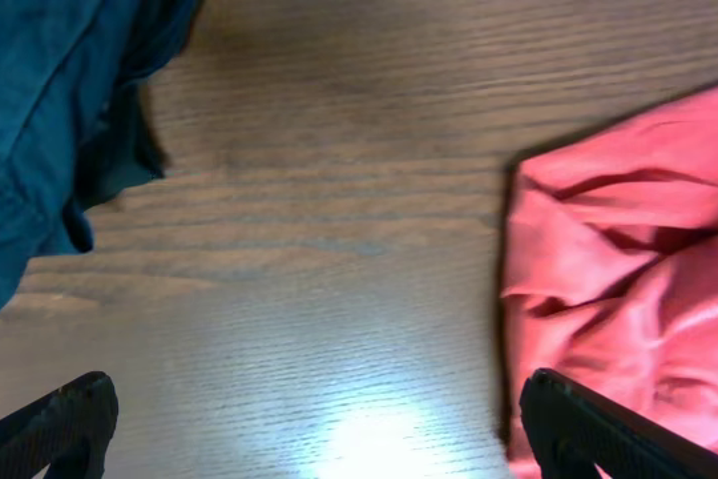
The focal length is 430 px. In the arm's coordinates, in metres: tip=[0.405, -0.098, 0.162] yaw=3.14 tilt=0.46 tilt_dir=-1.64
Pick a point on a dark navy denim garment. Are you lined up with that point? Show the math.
Dark navy denim garment: pixel (20, 71)
Spot straight below the gripper: (309, 295)
Error right in the picture ≈ -0.109 m
Error up in the picture ≈ 0.096 m
Picture right, in the arm's axes = (cos(yaw), sin(yaw)) = (cos(3.14), sin(3.14)) = (-1.000, 0.002)
Picture up, in the arm's axes = (-sin(yaw), cos(yaw)) = (-0.002, -1.000)
Move = error right · picture right + error up · picture up = -0.109 · (-1.000, 0.002) + 0.096 · (-0.002, -1.000) = (0.109, -0.096) m
New position = tip + move = (0.405, -0.098) + (0.109, -0.096) = (0.514, -0.194) m
Length of the move = √(0.109² + (-0.096)²) = 0.145 m
Lined up (within 0.02 m)? 0.145 ≥ 0.02, so no
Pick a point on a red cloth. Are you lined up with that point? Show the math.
Red cloth: pixel (624, 292)
Spot straight below the gripper: (309, 295)
Error right in the picture ≈ 0.198 m
Error up in the picture ≈ 0.003 m
Picture right, in the arm's axes = (cos(yaw), sin(yaw)) = (cos(3.14), sin(3.14)) = (-1.000, 0.002)
Picture up, in the arm's axes = (-sin(yaw), cos(yaw)) = (-0.002, -1.000)
Move = error right · picture right + error up · picture up = 0.198 · (-1.000, 0.002) + 0.003 · (-0.002, -1.000) = (-0.198, -0.003) m
New position = tip + move = (0.405, -0.098) + (-0.198, -0.003) = (0.207, -0.101) m
Length of the move = √((-0.198)² + (-0.003)²) = 0.198 m
Lined up (within 0.02 m)? 0.198 ≥ 0.02, so no
